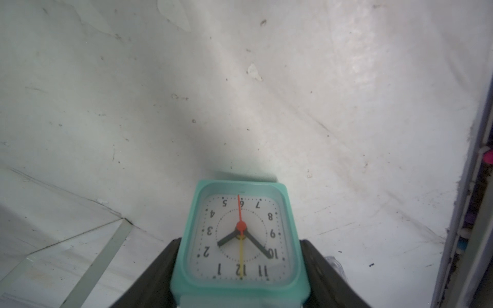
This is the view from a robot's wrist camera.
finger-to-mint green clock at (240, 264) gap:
2 cm.
